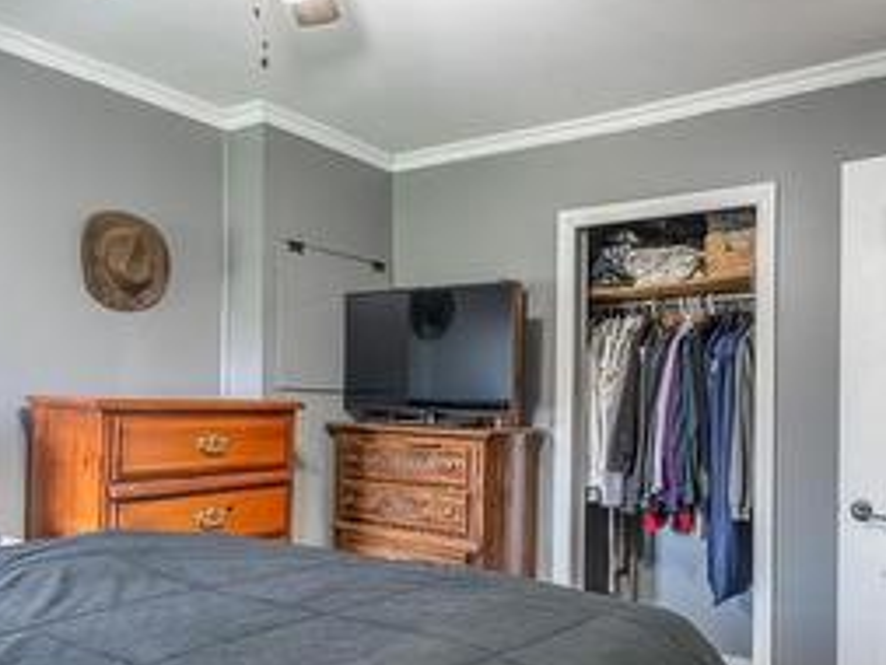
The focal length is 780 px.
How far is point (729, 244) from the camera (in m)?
2.945
